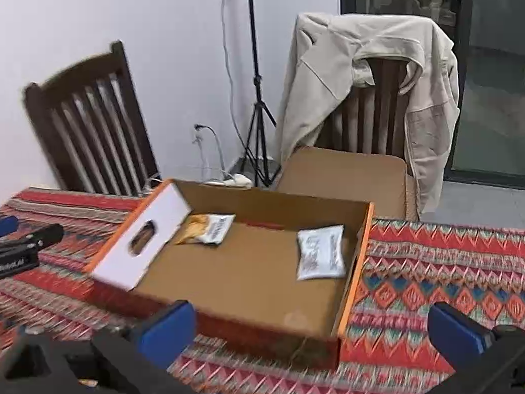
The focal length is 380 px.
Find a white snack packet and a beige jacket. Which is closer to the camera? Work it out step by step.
White snack packet: pixel (321, 251), depth ≈ 50.9 cm
Beige jacket: pixel (335, 66), depth ≈ 105.8 cm
Comparison: 50.9 < 105.8
Closer to the camera: white snack packet
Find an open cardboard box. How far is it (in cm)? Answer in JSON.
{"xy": [256, 281], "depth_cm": 48.7}
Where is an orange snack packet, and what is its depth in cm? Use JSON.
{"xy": [206, 229], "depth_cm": 55.4}
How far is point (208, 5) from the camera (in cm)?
139.1
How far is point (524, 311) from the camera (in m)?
0.421
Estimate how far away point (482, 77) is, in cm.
168.7
